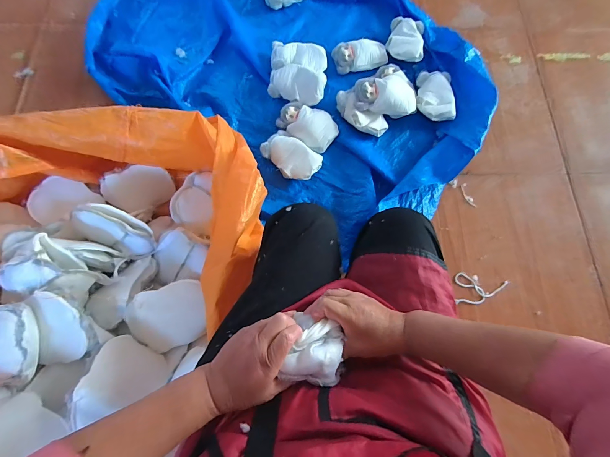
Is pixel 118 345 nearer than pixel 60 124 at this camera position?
Yes

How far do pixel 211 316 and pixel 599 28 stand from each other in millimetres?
1617

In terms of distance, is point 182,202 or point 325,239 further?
point 182,202

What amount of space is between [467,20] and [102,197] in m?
1.358

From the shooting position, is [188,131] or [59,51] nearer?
[188,131]

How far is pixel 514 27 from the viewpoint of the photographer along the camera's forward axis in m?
1.026

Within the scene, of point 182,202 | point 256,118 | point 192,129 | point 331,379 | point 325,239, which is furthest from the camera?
point 256,118

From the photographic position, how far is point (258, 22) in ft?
3.388

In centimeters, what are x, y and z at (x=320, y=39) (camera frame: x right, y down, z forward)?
(5.5, -66.5, 101.4)

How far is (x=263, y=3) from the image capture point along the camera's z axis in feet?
3.440

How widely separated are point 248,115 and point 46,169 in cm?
54.5

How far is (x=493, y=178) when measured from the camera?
87.2 centimetres

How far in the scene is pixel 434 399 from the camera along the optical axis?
1.191 feet

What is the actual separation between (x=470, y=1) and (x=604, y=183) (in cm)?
79.1

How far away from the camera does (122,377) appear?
1.757 feet

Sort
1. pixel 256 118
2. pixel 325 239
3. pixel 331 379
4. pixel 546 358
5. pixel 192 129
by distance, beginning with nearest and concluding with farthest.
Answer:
pixel 546 358, pixel 331 379, pixel 325 239, pixel 192 129, pixel 256 118

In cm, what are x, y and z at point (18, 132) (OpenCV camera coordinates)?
(-57.7, -19.5, 58.0)

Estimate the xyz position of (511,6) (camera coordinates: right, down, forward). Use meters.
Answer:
(0.749, -0.804, 1.043)

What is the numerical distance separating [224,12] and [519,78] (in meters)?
1.051

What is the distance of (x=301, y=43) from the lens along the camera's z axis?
0.965 metres

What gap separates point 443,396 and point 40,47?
154.9 cm

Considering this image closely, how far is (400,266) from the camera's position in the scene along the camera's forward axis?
455mm

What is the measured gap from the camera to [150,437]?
29.1cm
